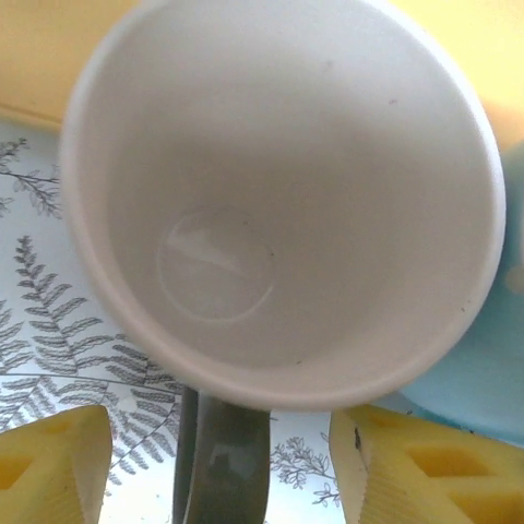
**If the light blue mug at <517, 328> stays put and the white mug at <278, 198> is nudged so they touch, which way is the white mug at <278, 198> nudged, left or right, as the camera sees it?**
right

**To avoid crossing, the arm entering from the image's left edge should take which object, the light blue mug at <517, 328> or the white mug at <278, 198>?**
the white mug

